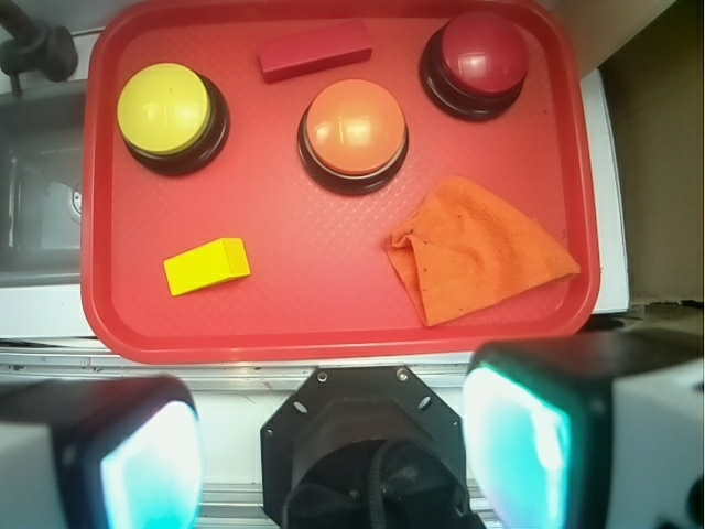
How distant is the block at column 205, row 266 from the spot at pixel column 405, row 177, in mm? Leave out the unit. 171
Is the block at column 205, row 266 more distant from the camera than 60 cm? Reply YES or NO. NO
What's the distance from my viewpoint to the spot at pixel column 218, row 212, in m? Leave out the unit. 0.288
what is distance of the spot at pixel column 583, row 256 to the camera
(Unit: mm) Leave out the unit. 284
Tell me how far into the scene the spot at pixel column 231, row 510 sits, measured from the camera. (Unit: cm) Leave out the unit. 28.0
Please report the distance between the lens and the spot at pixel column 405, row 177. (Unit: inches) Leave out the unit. 11.6
